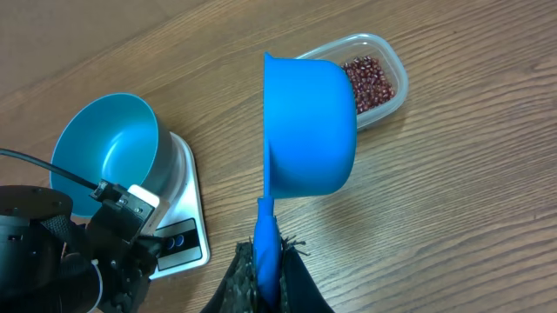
* **depth of the surface at (x=542, y=118):** 13 inches.
* **the surface at (x=498, y=282) depth:** 12 inches.
* **the surface at (x=506, y=172) vs the surface at (x=40, y=198) nearer camera:** The surface at (x=40, y=198).
* **camera-to-surface at (x=511, y=247) distance:** 12 inches.
* **the surface at (x=98, y=73) distance from viewpoint:** 22 inches.
